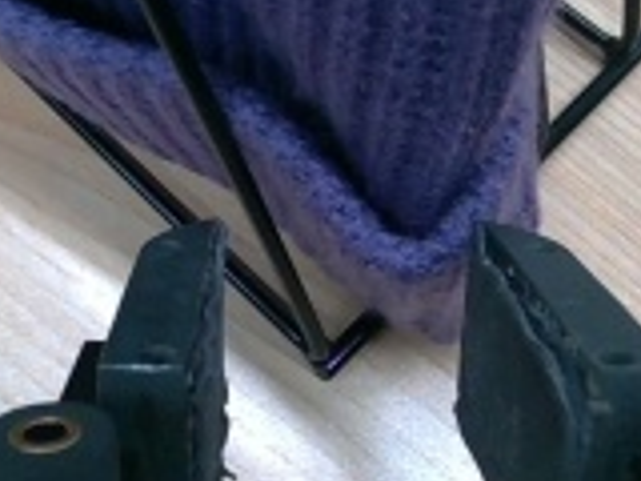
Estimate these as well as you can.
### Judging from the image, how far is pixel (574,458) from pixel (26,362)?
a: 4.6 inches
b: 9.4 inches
a

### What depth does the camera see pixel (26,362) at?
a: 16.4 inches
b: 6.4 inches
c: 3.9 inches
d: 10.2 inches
b

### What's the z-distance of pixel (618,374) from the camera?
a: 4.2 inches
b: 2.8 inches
b

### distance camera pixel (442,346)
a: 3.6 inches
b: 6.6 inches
b

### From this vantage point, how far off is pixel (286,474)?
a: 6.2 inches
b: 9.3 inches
a

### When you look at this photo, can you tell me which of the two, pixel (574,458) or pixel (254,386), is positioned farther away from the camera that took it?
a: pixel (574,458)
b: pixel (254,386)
b

